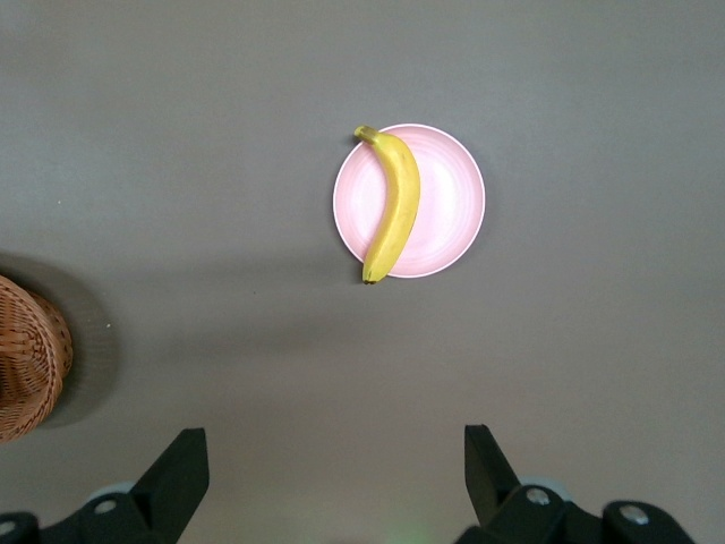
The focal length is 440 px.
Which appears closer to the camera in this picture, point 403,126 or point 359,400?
point 403,126

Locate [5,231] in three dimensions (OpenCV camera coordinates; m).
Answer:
(-0.490, -0.057, 0.591)

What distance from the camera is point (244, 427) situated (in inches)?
25.39

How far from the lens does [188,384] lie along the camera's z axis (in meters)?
0.633

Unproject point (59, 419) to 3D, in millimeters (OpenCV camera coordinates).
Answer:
(-451, 216, 641)

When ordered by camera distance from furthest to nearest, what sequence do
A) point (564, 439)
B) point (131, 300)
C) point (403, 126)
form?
1. point (564, 439)
2. point (131, 300)
3. point (403, 126)

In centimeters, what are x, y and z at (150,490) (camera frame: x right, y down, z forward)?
(-5.6, 5.6, 11.3)

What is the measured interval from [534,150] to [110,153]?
56.2 cm

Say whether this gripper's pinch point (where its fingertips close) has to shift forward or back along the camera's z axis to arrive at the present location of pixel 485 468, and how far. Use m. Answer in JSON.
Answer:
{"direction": "back", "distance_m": 0.044}

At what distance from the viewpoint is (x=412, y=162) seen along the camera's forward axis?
54.2 centimetres

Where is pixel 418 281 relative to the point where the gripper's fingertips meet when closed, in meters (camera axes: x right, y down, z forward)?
(0.085, -0.049, 0.446)

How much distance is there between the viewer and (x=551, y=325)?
2.042 feet

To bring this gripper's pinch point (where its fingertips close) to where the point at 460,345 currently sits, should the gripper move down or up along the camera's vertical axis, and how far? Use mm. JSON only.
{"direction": "down", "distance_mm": 42}

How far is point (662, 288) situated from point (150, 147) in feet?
2.393

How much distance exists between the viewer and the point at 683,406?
0.646 m

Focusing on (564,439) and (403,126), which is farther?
(564,439)

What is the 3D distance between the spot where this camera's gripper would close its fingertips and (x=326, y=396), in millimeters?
490

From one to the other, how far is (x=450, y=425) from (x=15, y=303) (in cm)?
60.2

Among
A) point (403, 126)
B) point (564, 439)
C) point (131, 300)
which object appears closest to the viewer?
point (403, 126)

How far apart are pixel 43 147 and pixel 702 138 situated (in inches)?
34.46

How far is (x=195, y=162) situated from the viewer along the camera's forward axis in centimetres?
57.9

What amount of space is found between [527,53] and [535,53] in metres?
0.010

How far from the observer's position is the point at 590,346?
0.628m

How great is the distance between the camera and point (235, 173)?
1.909ft

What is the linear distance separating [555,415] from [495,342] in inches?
5.85

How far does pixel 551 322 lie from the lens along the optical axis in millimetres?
622
